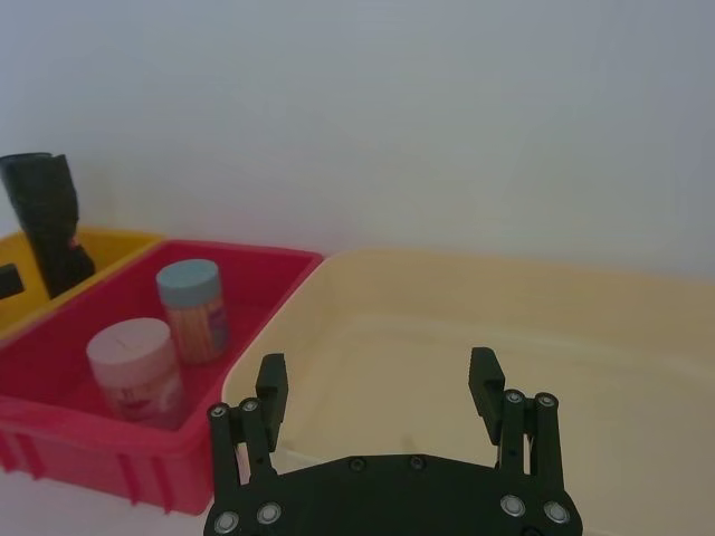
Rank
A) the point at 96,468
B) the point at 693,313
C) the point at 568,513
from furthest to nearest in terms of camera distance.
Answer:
the point at 693,313, the point at 96,468, the point at 568,513

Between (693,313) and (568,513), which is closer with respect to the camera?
(568,513)

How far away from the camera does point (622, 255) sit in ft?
1.202

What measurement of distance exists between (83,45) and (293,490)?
19.73 inches

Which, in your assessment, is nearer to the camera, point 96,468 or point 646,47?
point 96,468

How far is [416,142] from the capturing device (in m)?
0.379

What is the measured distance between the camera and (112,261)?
478 mm

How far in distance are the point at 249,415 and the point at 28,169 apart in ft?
1.228

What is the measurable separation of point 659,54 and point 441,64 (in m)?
0.150

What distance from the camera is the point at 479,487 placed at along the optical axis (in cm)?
10.2

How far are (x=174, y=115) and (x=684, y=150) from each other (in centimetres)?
44.6

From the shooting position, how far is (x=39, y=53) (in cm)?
45.0

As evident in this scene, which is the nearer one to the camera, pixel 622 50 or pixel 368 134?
pixel 622 50

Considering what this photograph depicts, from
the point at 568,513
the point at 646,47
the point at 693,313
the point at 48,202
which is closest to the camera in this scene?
the point at 568,513

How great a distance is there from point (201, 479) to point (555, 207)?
33.0 centimetres

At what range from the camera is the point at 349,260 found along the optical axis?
0.409 meters

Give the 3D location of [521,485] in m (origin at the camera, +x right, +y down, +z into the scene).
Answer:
(0.038, 0.052, 0.104)

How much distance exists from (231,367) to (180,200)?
0.928 ft

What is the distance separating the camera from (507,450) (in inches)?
5.11

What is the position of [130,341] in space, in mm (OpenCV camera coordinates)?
(-147, 47, 279)

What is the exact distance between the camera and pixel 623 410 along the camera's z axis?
0.320 meters

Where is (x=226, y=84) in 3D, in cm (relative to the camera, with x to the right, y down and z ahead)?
(-12.5, -17.2, 40.8)

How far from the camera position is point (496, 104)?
0.347 meters
